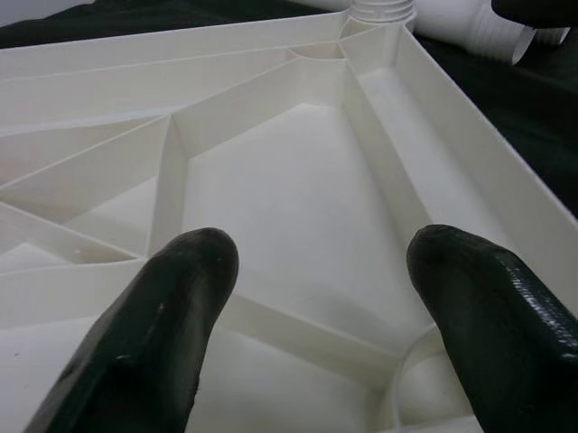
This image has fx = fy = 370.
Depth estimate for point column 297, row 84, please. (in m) About 0.227 metres.
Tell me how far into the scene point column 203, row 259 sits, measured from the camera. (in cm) About 8.0 centimetres.
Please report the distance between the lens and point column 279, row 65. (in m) About 0.219 metres.
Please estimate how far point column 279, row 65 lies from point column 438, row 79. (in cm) About 9.5 centimetres.
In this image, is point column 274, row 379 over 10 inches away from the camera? No.
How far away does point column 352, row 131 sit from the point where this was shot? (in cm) About 21.4 centimetres.
